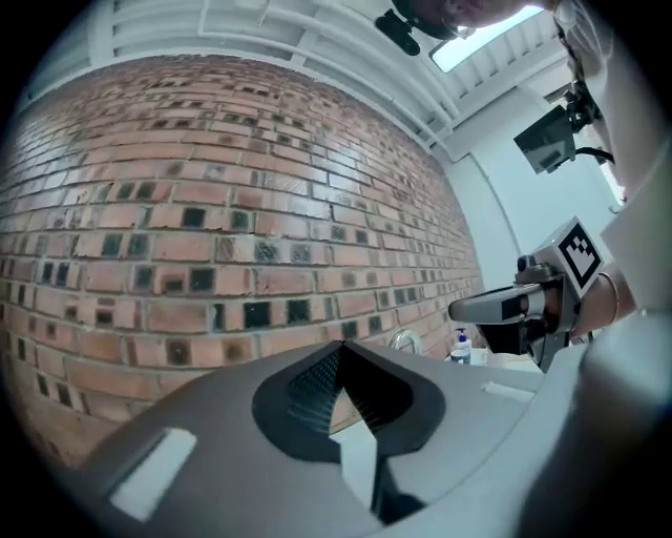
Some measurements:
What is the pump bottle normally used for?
Dispensing liquid, such as soap
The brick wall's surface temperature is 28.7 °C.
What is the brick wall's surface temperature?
The brick wall's surface temperature is 28.7 °C.
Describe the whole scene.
A wide fisheye view looks past grey and black gripper parts toward a reddish brick wall with dark patches, under a white ceiling with beams. On the right, a person in light clothing has a handheld device with a square black-and-white marker, and a small screen is mounted nearby. A pump bottle stands in the background.
Please identify which of pixel x=467, y=289 and the brick wall near x=209, y=209 is nearest the camera.
the brick wall near x=209, y=209
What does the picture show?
A fisheye view from a gripper shows a brick wall, a white ceiling and a person at the right holding a device with a black-and-white marker on it.
